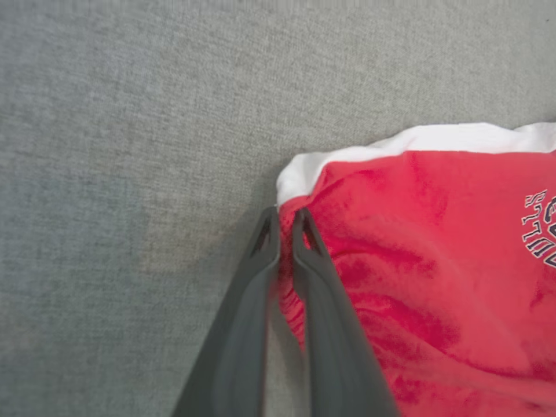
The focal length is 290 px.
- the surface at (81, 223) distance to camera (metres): 0.09
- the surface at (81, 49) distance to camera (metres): 0.09
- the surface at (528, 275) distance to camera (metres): 0.19
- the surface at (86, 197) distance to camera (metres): 0.09
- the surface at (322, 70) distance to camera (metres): 0.12
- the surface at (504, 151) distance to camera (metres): 0.18
